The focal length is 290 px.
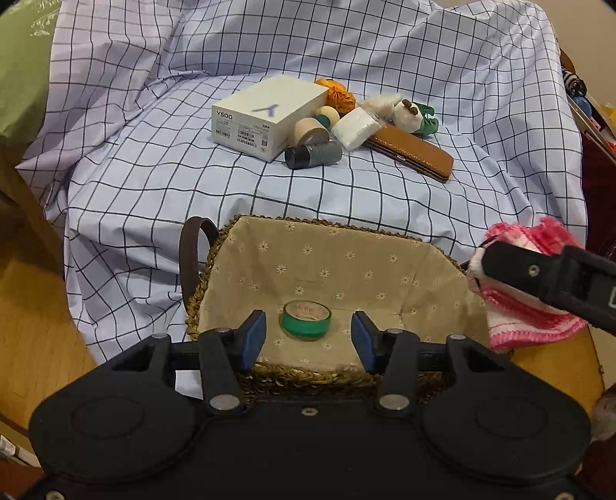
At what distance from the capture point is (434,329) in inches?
10.62

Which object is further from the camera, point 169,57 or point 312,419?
point 169,57

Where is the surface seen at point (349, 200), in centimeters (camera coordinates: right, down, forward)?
(4.2, -5.6, 31.4)

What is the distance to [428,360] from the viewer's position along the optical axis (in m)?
0.087

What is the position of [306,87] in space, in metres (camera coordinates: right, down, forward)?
(-0.008, -0.250, 0.387)

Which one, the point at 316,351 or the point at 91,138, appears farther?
the point at 91,138

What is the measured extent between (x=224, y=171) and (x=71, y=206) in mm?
202

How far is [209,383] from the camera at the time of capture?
0.066 metres

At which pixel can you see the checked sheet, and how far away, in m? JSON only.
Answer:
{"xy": [134, 184], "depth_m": 0.290}

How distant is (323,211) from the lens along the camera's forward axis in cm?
30.6

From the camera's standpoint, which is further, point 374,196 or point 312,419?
point 374,196

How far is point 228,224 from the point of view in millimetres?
278

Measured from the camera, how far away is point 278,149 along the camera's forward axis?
335mm

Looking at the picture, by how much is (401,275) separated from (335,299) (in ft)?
0.266

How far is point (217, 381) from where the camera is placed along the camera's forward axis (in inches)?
2.65

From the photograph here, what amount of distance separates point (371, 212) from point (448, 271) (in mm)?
107

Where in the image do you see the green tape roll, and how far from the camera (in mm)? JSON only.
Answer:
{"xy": [305, 319], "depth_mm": 267}

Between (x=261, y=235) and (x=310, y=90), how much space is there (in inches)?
9.85

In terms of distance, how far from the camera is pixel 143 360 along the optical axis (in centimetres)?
7.8
